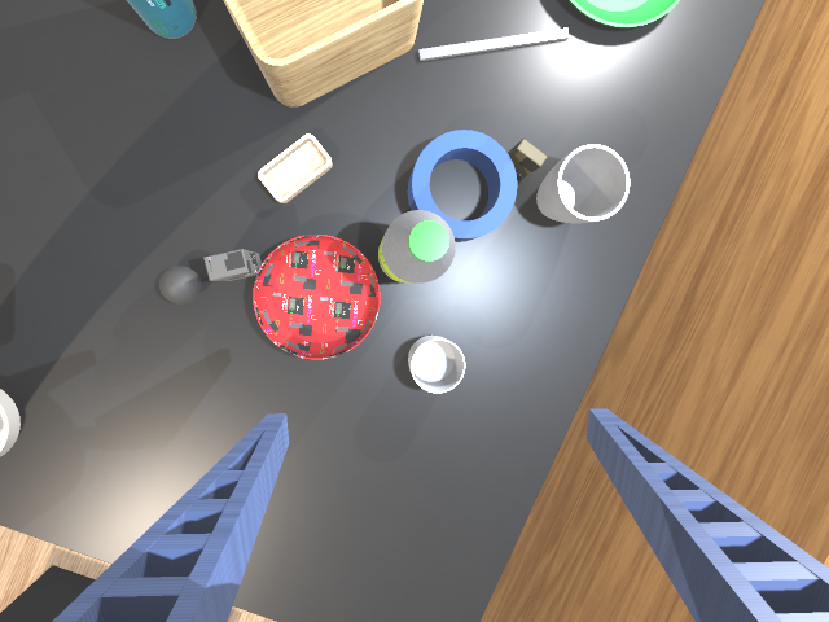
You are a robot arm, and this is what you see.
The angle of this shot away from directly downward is 7 deg.
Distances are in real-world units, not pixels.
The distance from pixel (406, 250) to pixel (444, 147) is 7in.
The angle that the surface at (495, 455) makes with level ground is 0 deg.
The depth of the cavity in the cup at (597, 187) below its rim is 3in.
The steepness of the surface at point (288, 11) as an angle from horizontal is 0 deg.
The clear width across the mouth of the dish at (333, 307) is 5in.
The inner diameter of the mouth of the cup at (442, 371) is 2in.
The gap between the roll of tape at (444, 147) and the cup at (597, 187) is 1in.
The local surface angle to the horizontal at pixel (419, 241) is 0 deg.
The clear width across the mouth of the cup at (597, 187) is 3in.
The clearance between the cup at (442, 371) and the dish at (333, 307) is 2in.
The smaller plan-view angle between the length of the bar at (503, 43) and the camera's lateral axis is 11 deg.
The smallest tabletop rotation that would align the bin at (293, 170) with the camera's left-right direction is 38 deg.
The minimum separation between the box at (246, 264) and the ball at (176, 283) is 1in.
